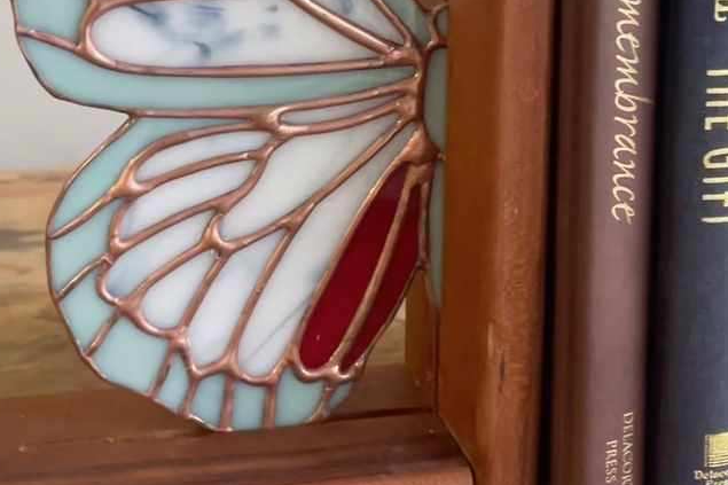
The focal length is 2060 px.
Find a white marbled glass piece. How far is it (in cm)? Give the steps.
Pixel: (217, 32)
Edge pixels: (91, 29), (367, 53)
Apparent span = sqrt((367 - 91)^2 + (53 - 29)^2) = 277 px
Actual span ≈ 7.1 cm
Depth = focal length * actual span / apparent span = 2060 * 7.1 / 277 = 52.8 cm
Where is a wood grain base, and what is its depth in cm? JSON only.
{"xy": [197, 482], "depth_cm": 53.0}
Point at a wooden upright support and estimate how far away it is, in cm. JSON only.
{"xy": [490, 150], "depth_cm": 52.5}
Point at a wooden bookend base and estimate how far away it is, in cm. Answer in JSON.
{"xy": [398, 412], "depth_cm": 57.1}
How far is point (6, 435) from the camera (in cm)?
54.9
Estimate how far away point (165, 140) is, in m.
0.529
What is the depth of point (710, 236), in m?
0.523
